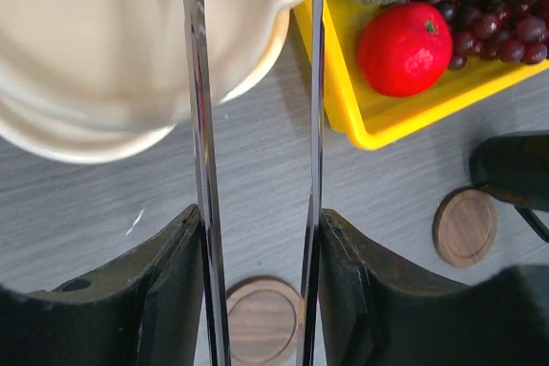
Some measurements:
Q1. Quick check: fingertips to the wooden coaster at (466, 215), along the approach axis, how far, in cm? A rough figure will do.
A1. approx. 14cm

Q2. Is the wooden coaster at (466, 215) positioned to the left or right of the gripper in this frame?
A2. right

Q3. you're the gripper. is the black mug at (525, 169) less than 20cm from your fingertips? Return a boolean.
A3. false

